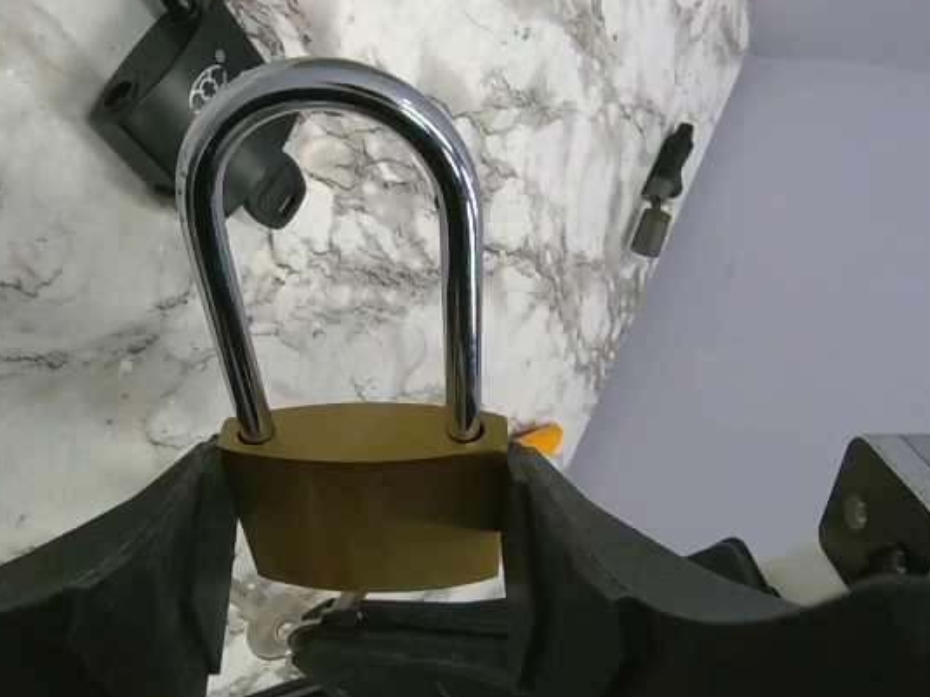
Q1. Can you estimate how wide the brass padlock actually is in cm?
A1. Something like 4.5 centimetres.

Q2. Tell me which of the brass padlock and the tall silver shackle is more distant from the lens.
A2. The brass padlock lies farther out.

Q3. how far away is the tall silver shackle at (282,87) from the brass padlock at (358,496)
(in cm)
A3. Straight line: 7.1 centimetres.

